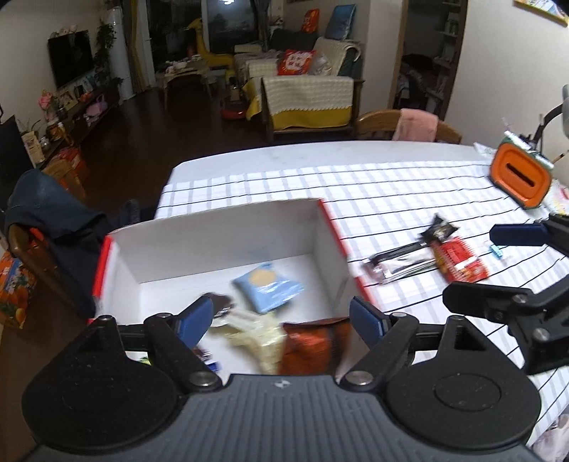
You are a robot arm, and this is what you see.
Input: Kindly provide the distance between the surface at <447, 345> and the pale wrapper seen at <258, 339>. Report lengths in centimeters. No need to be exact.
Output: about 23 cm
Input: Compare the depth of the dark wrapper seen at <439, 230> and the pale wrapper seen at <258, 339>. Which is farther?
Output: the dark wrapper
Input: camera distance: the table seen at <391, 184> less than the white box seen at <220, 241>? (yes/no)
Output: no
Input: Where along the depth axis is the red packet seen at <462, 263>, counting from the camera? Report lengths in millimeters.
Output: about 355 mm
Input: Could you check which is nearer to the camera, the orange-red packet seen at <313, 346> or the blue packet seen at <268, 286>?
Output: the orange-red packet
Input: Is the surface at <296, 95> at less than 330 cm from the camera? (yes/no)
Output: yes
